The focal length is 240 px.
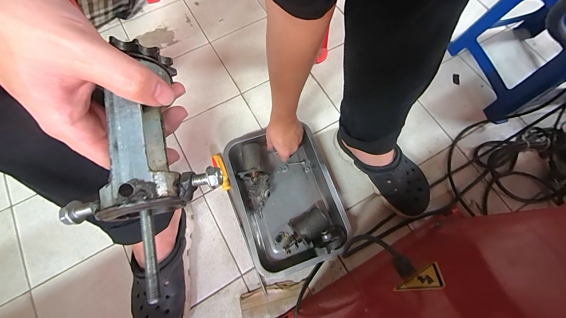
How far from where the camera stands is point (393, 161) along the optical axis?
50.1cm

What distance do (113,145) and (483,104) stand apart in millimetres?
832

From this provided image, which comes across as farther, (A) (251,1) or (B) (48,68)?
(A) (251,1)

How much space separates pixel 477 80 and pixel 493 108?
0.095 meters

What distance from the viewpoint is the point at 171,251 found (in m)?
0.464

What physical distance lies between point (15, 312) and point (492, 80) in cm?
121.9

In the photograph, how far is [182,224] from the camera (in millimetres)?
507

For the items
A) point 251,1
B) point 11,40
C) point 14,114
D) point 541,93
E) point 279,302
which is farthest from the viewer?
point 251,1

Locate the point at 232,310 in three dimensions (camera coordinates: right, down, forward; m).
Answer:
(-0.105, 0.314, 0.503)

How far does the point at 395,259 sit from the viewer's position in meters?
0.359

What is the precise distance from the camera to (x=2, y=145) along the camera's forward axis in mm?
245

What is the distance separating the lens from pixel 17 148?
25.3 cm

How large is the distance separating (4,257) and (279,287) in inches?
23.93

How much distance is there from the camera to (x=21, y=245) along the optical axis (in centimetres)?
54.5

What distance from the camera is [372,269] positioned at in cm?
54.4

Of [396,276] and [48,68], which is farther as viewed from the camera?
[396,276]

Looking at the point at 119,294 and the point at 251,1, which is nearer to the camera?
the point at 119,294

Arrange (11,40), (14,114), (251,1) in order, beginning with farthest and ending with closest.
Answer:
1. (251,1)
2. (14,114)
3. (11,40)

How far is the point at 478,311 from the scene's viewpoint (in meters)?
0.499

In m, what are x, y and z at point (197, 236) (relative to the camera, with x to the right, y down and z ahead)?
(-0.191, 0.172, 0.541)

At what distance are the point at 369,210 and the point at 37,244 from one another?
749mm

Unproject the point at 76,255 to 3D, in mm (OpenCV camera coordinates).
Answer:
(-458, 214, 538)

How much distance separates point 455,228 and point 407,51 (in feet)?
1.404
